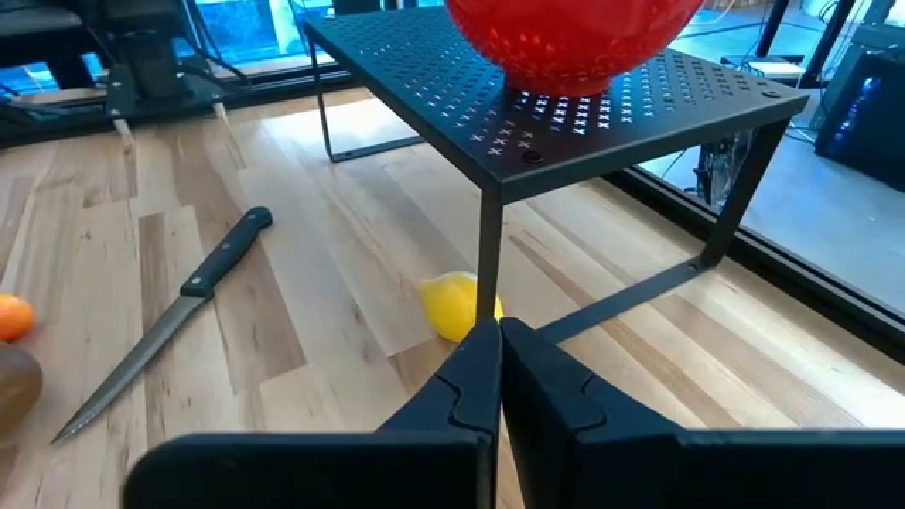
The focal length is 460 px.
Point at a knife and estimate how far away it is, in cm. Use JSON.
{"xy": [195, 291], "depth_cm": 31.6}
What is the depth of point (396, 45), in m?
0.338
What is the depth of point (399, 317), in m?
0.313
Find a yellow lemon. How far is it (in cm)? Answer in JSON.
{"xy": [447, 290], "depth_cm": 28.5}
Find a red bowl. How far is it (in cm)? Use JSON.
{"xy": [563, 43], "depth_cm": 21.1}
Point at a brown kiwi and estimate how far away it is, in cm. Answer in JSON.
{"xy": [20, 368], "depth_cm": 24.0}
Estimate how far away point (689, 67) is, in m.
0.307
